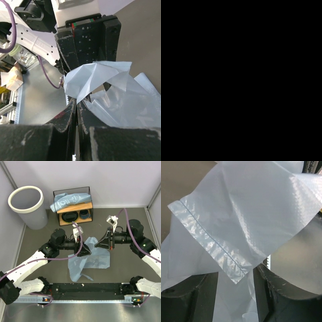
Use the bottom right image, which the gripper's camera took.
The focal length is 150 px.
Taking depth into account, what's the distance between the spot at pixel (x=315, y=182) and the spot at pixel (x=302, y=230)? My estimate is 68.6 centimeters.
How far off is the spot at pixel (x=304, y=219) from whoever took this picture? 7.3 centimeters.
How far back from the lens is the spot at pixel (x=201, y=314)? Around 7.8 centimeters.
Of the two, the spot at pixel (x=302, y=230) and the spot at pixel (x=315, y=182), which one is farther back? That would be the spot at pixel (x=302, y=230).
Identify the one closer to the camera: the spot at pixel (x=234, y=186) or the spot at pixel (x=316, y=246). The spot at pixel (x=234, y=186) is in front.
